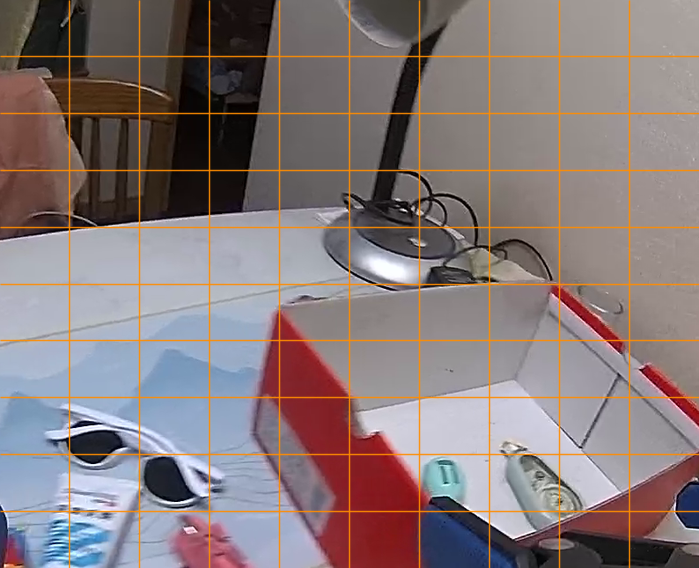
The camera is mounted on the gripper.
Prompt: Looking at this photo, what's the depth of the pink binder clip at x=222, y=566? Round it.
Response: Roughly 34 cm.

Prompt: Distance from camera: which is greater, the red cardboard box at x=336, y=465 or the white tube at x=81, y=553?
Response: It would be the red cardboard box.

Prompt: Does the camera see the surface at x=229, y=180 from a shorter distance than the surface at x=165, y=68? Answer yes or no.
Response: no

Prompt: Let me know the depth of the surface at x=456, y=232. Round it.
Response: Looks like 92 cm.

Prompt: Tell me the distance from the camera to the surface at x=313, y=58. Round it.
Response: Depth: 120 cm.

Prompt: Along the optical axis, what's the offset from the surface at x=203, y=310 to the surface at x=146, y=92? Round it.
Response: It's 60 cm deeper.

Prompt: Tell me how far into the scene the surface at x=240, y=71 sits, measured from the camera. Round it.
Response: About 360 cm.

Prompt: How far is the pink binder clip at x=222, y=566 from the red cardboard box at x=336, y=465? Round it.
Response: ~9 cm

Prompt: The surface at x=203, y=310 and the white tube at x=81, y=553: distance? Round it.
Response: That's roughly 32 cm.

